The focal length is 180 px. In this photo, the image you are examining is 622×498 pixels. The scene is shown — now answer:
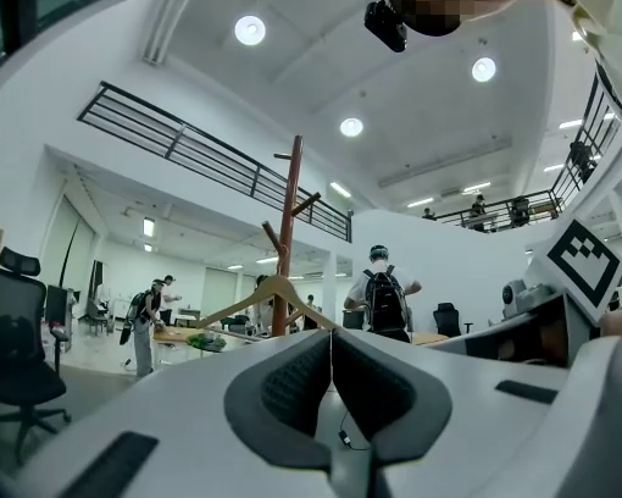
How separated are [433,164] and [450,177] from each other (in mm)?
1170

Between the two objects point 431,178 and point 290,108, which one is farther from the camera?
point 431,178

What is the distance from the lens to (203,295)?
269.57 inches

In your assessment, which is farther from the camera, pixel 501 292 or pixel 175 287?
pixel 175 287

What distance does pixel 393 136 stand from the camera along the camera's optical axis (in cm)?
460.8

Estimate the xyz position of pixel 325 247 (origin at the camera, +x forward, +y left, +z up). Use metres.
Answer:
(4.619, -0.349, 0.045)

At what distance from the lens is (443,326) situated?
10.479 ft

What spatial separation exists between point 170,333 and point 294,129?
17.219ft

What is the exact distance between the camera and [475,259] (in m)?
3.07

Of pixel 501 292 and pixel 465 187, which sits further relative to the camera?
pixel 465 187

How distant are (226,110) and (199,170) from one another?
1.72 metres

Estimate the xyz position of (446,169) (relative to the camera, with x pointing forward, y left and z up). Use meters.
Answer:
(5.291, -4.889, 2.930)

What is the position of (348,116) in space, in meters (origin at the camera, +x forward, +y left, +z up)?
(4.303, -0.943, 3.644)

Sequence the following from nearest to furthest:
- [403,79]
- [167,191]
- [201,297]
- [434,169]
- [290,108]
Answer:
[167,191] < [403,79] < [290,108] < [434,169] < [201,297]

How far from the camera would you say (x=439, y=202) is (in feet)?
21.47

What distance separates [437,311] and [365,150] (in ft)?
16.73

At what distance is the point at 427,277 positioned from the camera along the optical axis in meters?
3.72

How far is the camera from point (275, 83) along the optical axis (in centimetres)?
360.7

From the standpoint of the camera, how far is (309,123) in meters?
4.53

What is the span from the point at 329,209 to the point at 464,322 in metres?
4.40

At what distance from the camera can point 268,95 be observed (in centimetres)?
371.4

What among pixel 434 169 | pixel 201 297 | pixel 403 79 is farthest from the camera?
pixel 201 297

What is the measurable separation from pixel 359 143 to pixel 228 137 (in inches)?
149.63
